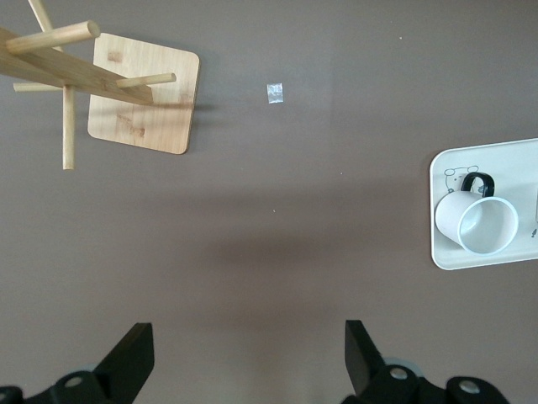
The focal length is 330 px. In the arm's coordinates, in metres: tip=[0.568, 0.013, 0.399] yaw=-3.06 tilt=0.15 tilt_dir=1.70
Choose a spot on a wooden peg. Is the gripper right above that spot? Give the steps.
Wooden peg: at (81, 31)
Going straight down, the gripper lands at: (263, 187)
Gap right in the image ≈ -0.104 m
Gap up in the image ≈ 0.160 m
Image right, in the arm's axes = (cos(yaw), sin(yaw)) = (cos(-3.06), sin(-3.06)) = (-0.997, -0.082)
Image up, in the arm's axes = (-sin(yaw), cos(yaw)) = (0.082, -0.997)
Move = gap right * image right + gap up * image up = -0.104 * (-0.997, -0.082) + 0.160 * (0.082, -0.997) = (0.117, -0.151) m
New position = tip + move = (0.568, 0.013) + (0.117, -0.151) = (0.685, -0.138) m
Distance to move = sqrt(0.117^2 + (-0.151)^2) = 0.191 m
Lined up (within 0.02 m)? 0.191 >= 0.02, so no
